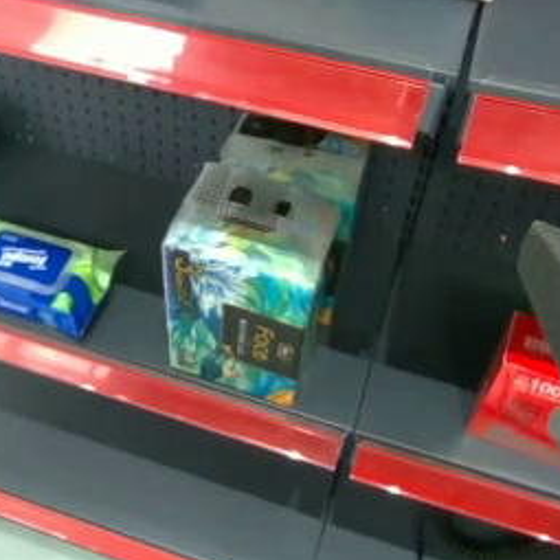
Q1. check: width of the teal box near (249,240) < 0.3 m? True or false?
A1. True.

